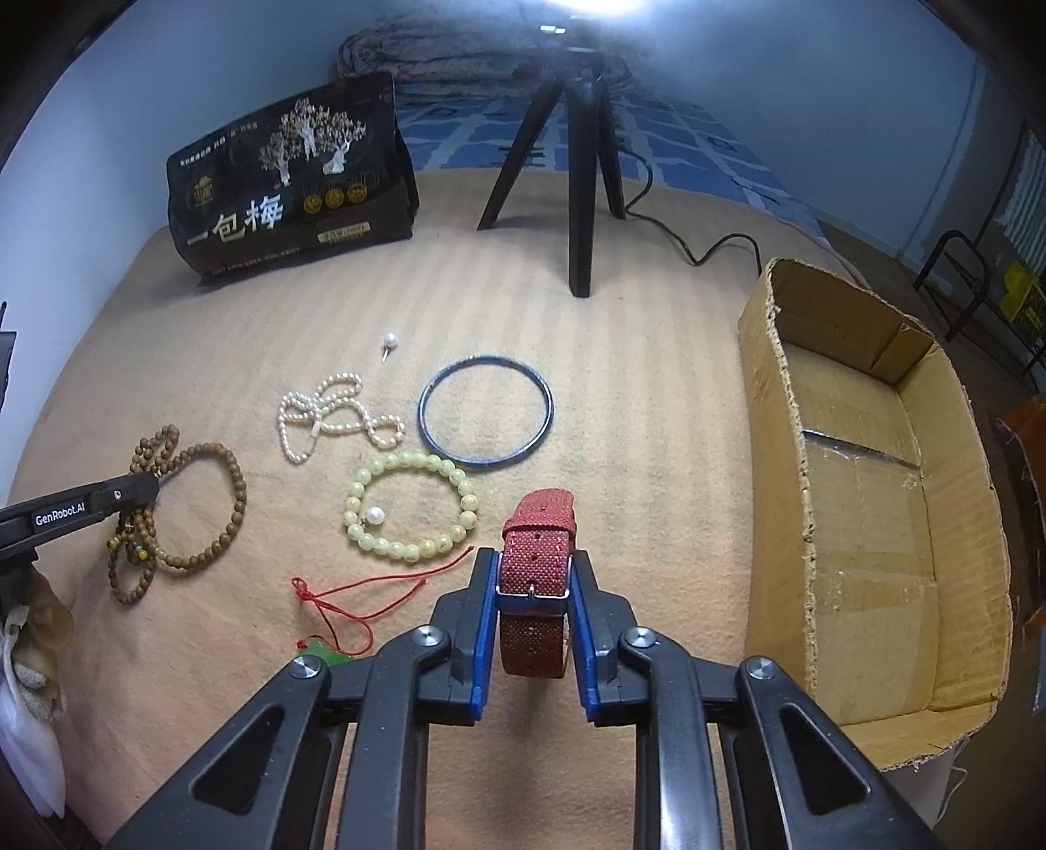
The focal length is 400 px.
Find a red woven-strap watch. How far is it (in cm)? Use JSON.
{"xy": [539, 532], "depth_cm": 11.3}
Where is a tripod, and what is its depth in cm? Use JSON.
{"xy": [590, 119], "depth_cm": 18.8}
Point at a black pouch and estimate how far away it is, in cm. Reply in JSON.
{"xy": [310, 178], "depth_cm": 23.2}
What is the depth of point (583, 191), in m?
0.22
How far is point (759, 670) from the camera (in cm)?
6.2
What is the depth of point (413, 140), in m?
0.48
